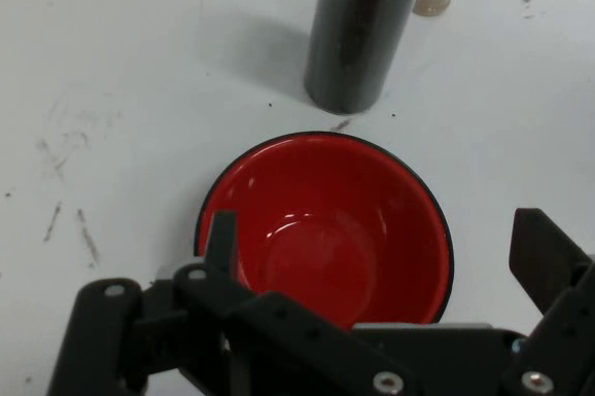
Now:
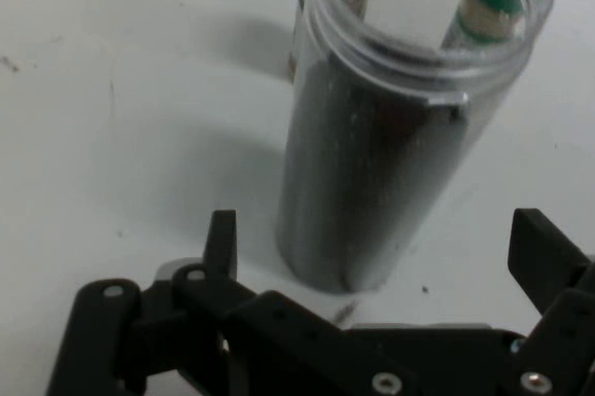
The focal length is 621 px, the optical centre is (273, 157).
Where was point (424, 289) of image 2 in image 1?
[393, 115]
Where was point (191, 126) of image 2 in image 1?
[251, 17]
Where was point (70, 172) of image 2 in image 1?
[176, 40]
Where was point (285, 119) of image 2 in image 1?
[312, 16]
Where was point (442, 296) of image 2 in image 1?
[402, 119]
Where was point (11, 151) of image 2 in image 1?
[139, 26]
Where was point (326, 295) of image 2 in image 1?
[332, 115]
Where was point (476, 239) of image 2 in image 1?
[427, 90]
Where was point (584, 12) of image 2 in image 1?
out of view
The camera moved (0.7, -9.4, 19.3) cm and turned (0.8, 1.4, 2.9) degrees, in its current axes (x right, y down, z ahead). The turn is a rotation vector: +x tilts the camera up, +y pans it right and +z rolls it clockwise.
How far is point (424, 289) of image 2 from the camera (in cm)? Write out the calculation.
In image 1: (393, 115)
Lens distortion: small
With the camera's turn undone = (393, 115) rotated by (-0.8, -1.4, -2.9) degrees = (375, 118)
Parallax in y = 118 - 289 = -171 px
Pixels from centre = 118 - 157 = -39 px
Depth = (focal length * move down - pixels from centre * move ahead) / parallax = (621 * (-9.4) - (-39) * 19.3) / (-171) = (-5837.4 - (-752.7)) / (-171) = -5084.7 / (-171) = 29.7 cm
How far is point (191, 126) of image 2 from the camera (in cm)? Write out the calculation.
In image 1: (251, 17)
Lens distortion: small
With the camera's turn undone = (251, 17) rotated by (-0.8, -1.4, -2.9) degrees = (229, 28)
Parallax in y = 28 - 126 = -98 px
Pixels from centre = 28 - 157 = -129 px
Depth = (focal length * move down - pixels from centre * move ahead) / parallax = (621 * (-9.4) - (-129) * 19.3) / (-98) = (-5837.4 - (-2489.7)) / (-98) = -3347.7 / (-98) = 34.2 cm
